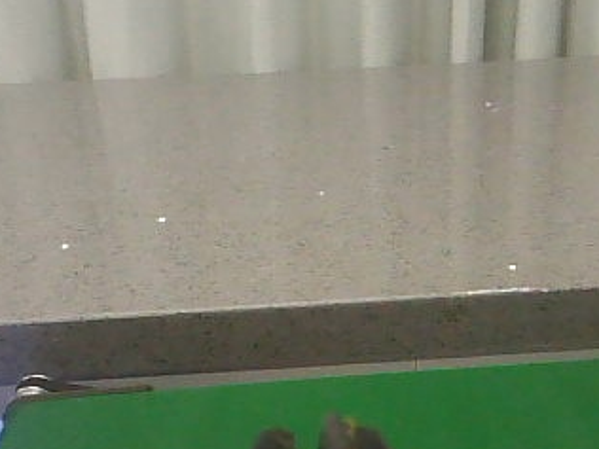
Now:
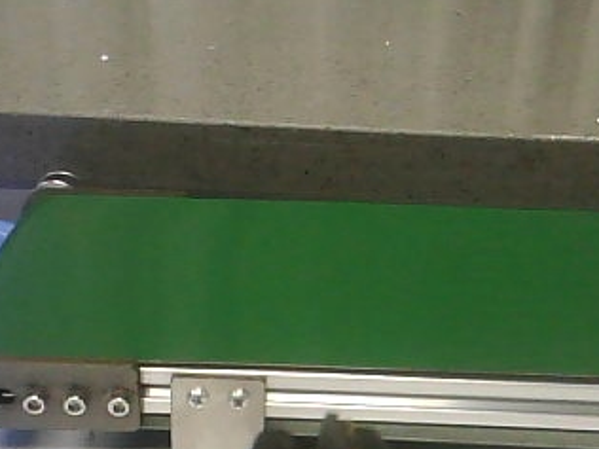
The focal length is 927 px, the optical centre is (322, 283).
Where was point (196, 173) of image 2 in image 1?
[157, 358]
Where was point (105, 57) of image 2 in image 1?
[65, 246]
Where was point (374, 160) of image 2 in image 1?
[315, 329]
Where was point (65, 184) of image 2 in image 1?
[39, 389]
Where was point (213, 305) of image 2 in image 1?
out of view
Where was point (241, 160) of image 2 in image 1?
[197, 342]
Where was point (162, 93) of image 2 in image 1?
[120, 284]
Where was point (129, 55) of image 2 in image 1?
[88, 240]
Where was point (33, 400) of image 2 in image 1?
out of view
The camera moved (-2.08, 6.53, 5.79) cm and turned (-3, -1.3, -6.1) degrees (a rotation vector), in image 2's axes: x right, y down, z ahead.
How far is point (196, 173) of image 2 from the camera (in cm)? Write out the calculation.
In image 1: (157, 358)
Lens distortion: small
With the camera's turn undone = (157, 358) rotated by (3, 1.3, 6.1) degrees = (175, 292)
Disparity in y = 292 − 173 = 119 px
Pixels from centre = 292 − 283 = 9 px
Depth = (focal length × move down − pixels from centre × move ahead) ÷ disparity = (927 × 6.53 − 9 × 5.79) ÷ 119 = (6053.31 − 52.11) ÷ 119 = 6001.2 ÷ 119 = 50.4 cm
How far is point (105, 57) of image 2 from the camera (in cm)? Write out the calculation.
In image 1: (65, 246)
Lens distortion: small
With the camera's turn undone = (65, 246) rotated by (3, 1.3, 6.1) degrees = (94, 172)
Disparity in y = 172 − 57 = 115 px
Pixels from centre = 172 − 283 = -111 px
Depth = (focal length × move down − pixels from centre × move ahead) ÷ disparity = (927 × 6.53 − (-111) × 5.79) ÷ 115 = (6053.31 − (-642.69)) ÷ 115 = 6696 ÷ 115 = 58.2 cm
